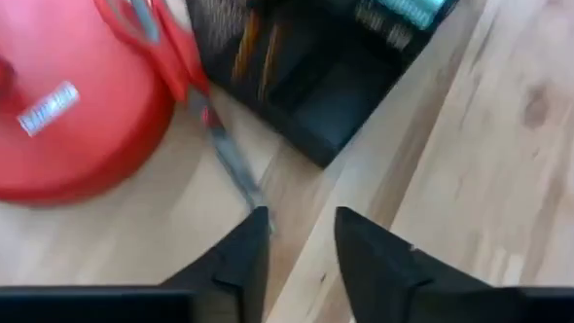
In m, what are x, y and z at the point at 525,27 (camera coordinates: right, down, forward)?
(0.190, -0.106, 0.255)

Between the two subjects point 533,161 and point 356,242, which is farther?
point 533,161

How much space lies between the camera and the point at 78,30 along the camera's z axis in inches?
7.28

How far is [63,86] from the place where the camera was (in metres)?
0.175

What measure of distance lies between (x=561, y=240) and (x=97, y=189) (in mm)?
295

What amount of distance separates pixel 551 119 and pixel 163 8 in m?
0.282

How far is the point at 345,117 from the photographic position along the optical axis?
0.204 metres

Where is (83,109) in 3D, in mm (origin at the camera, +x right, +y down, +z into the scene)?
(-114, -29, 173)

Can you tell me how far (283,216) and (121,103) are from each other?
0.115 metres

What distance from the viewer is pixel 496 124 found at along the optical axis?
229mm

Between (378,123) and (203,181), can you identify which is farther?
(378,123)

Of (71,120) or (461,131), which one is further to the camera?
(461,131)

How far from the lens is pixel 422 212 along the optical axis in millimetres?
205

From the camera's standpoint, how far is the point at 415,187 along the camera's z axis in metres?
0.209

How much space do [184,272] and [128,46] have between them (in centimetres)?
17.2

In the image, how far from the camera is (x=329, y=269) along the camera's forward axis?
189mm

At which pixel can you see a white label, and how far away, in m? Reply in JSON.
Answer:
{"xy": [50, 106], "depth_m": 0.171}

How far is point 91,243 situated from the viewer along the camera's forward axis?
178 millimetres
